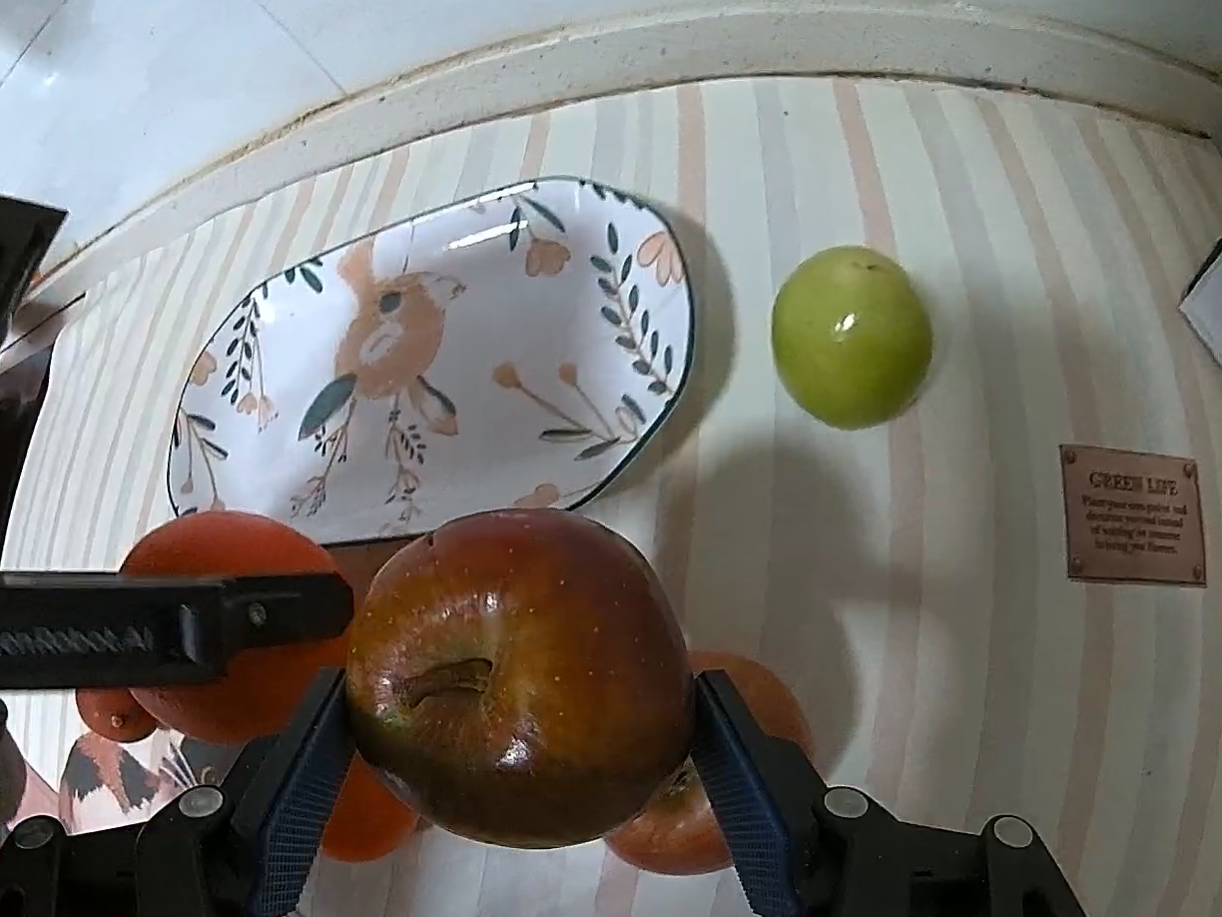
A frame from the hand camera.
**What's the actual width across the red apple located at (x=516, y=659)? Measure in centimetres.**
5.6

**So which is further, the floral oval plate or the orange located at (x=262, y=686)?**
floral oval plate

**Determine the distance from the orange located at (x=262, y=686) to the green fruit located at (x=850, y=326). Measure in centimetres.**
19.5

